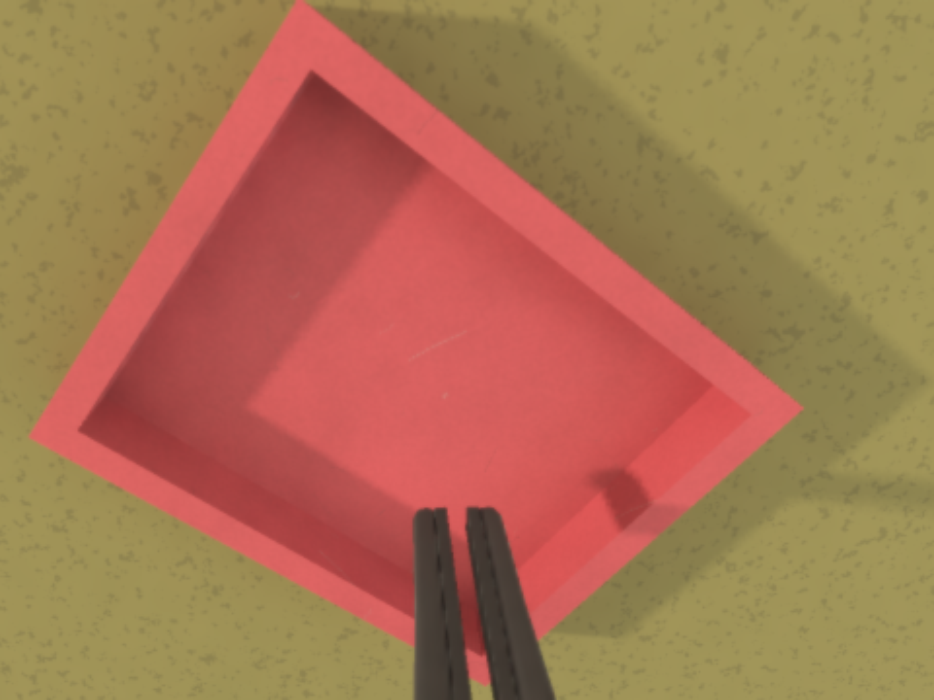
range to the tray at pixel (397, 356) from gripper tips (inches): 1
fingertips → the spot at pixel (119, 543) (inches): 3
